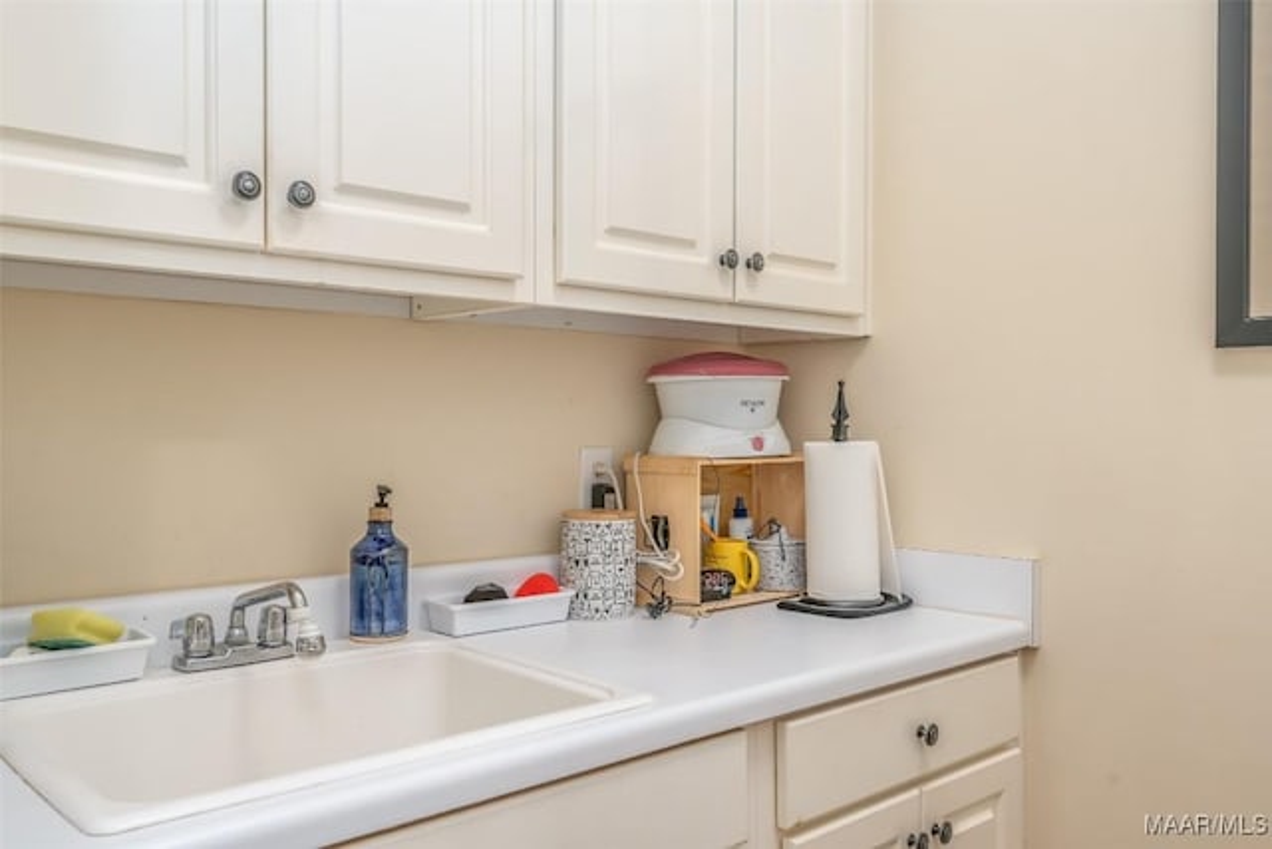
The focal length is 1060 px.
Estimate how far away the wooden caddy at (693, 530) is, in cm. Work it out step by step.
Edges: (625, 506), (804, 506)
True span ≈ 32.0 cm
Apparent span = 804 - 625 = 179 px
Depth = focal length × true span / apparent span = 1060 × 32.0 / 179 = 189.5 cm
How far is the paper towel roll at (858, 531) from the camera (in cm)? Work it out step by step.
Edges: (851, 440), (854, 603)
True span ≈ 28.1 cm
Apparent span = √((854 - 851)² + (603 - 440)²) = 163 px
Depth = focal length × true span / apparent span = 1060 × 28.1 / 163 = 182.7 cm
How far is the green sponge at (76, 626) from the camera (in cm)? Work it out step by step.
Edges: (28, 634), (126, 628)
True span ≈ 11.4 cm
Apparent span = √((126 - 28)² + (634 - 628)²) = 98 px
Depth = focal length × true span / apparent span = 1060 × 11.4 / 98 = 123.3 cm
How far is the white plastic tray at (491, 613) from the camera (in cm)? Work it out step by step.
Edges: (425, 617), (569, 610)
True span ≈ 22.2 cm
Apparent span = √((569 - 425)² + (617 - 610)²) = 144 px
Depth = focal length × true span / apparent span = 1060 × 22.2 / 144 = 163.4 cm
